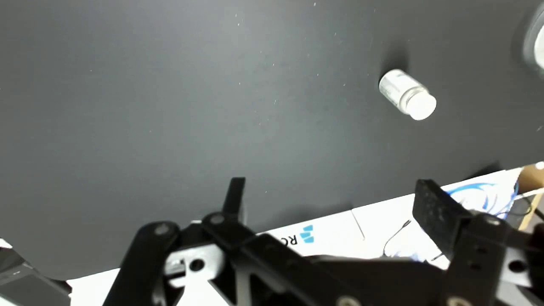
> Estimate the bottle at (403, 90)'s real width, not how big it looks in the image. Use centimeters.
5.1 cm
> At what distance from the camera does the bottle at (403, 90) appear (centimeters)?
51.1 cm
